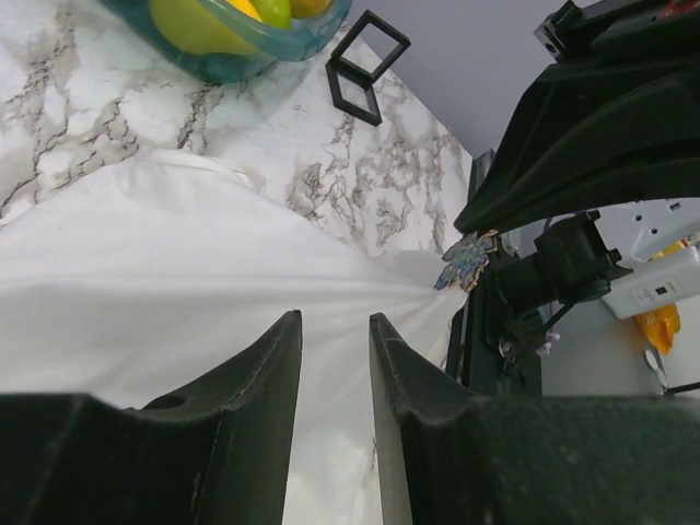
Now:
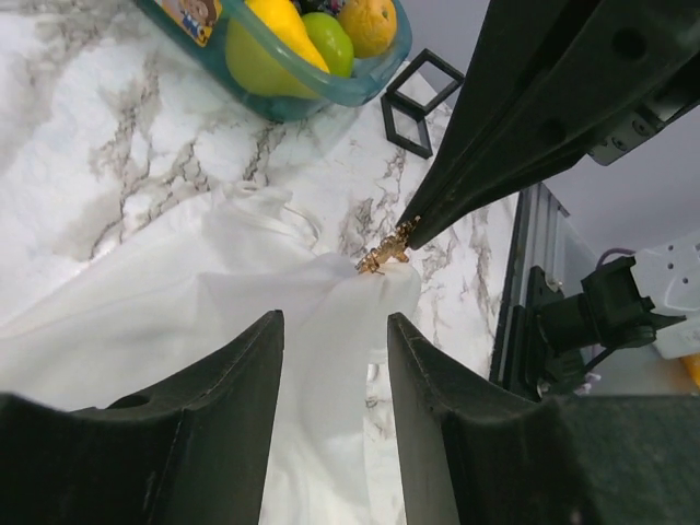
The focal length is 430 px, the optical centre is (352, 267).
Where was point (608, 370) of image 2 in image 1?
[567, 330]
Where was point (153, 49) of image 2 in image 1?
[66, 1]
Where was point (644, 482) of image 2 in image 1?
on the gripper
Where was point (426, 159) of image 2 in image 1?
[375, 126]
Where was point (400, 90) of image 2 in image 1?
[345, 56]
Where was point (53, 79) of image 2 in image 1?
out of view
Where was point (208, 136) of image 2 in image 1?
[136, 94]
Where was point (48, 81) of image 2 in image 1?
out of view
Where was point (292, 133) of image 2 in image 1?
[231, 96]
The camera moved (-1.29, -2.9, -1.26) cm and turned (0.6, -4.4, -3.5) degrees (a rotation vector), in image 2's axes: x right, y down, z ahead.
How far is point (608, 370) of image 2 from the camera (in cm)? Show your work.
Match in image 1: (567, 330)
Lens distortion: small
Corrected for the turn = (567, 330) rotated by (-0.6, 4.4, 3.5) degrees = (606, 352)
Parallax in y = 352 - 370 = -18 px
Pixels from centre = 352 - 267 = 85 px
Depth = (focal length × move down - pixels from centre × move ahead) / parallax = (430 × (-2.9) - 85 × (-1.26)) / (-18) = (-1247 - (-107.1)) / (-18) = -1139.9 / (-18) = 63.3 cm
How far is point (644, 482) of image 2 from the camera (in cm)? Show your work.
Match in image 1: it moves with the camera, so can't triangulate
Estimated depth ≈ 3.0 cm
